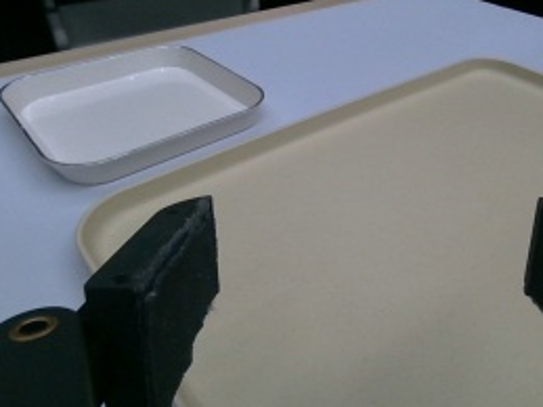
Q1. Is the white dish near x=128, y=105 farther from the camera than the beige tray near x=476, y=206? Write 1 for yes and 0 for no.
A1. 1

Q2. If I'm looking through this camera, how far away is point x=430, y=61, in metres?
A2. 0.421 m

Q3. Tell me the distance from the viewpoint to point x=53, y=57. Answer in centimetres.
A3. 50.9 cm

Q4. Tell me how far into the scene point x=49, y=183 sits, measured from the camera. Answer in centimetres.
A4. 28.7 cm

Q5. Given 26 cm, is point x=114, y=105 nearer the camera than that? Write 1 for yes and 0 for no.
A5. 0

